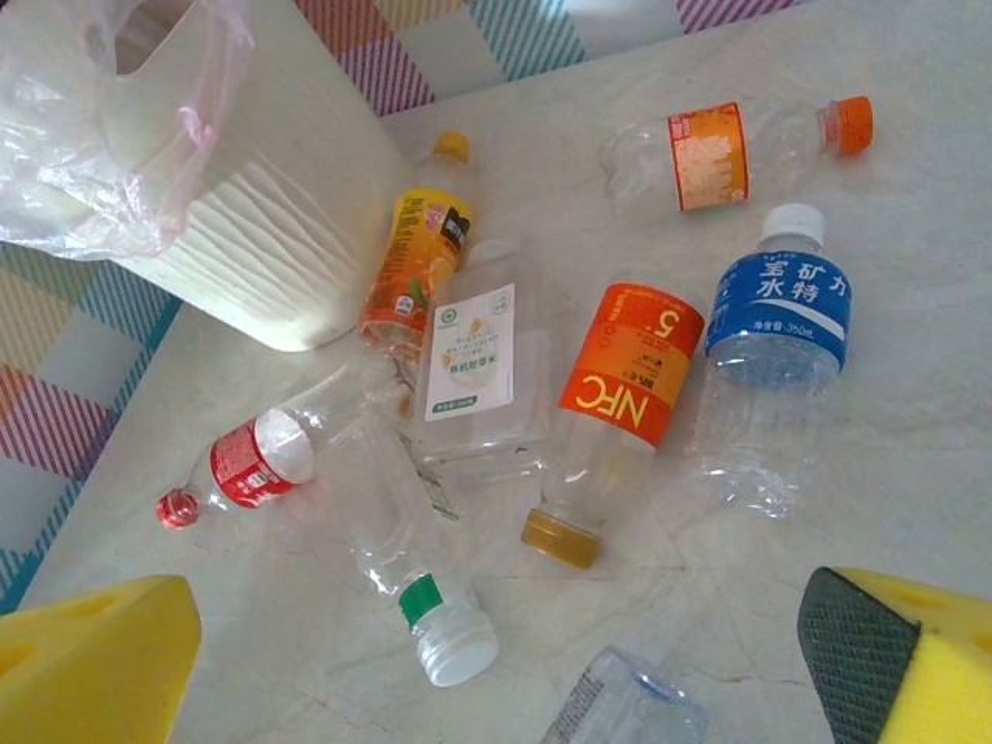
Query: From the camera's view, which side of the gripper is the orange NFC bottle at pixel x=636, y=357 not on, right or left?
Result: left
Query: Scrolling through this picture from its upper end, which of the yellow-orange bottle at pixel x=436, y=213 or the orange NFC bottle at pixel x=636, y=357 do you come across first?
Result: the yellow-orange bottle
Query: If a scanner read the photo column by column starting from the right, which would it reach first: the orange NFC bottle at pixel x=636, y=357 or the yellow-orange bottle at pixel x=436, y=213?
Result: the orange NFC bottle
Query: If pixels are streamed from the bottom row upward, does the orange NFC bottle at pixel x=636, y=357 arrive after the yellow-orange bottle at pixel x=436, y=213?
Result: no
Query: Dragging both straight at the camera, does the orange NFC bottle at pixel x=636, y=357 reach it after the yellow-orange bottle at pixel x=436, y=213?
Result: no
